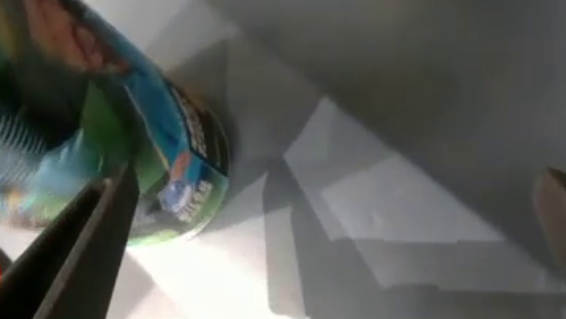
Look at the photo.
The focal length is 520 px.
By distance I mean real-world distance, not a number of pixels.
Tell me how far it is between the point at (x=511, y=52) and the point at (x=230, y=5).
5.1 inches.
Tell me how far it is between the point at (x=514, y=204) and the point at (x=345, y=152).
2.9 inches.
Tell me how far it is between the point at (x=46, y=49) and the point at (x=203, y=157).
3.5 inches.
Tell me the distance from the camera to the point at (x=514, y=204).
8.1 inches.
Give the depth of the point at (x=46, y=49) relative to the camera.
4.5 inches.
